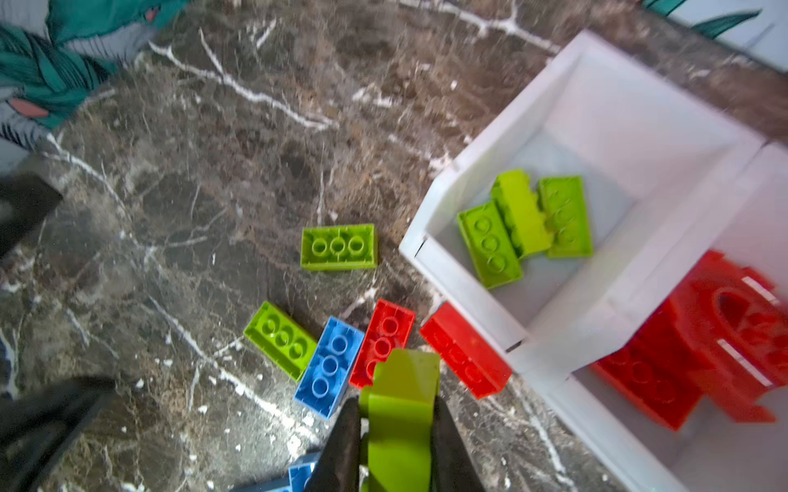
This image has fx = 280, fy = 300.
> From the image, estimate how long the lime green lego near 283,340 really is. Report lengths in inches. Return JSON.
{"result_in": 2.5}
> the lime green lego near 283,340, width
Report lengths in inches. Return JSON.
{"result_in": 1.4}
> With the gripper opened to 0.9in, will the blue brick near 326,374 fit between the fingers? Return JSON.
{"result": false}
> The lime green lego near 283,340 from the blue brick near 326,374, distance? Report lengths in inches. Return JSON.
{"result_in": 1.9}
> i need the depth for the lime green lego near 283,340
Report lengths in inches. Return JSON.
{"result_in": 9.4}
